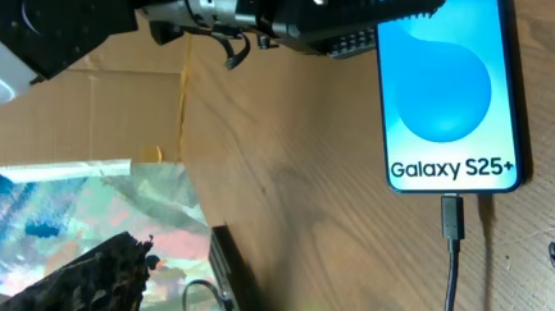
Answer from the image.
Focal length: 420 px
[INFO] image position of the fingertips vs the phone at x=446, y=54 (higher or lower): lower
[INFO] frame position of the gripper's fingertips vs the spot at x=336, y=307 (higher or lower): higher
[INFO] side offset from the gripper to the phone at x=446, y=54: right by 6.3 centimetres
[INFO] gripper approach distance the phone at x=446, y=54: 15.3 centimetres
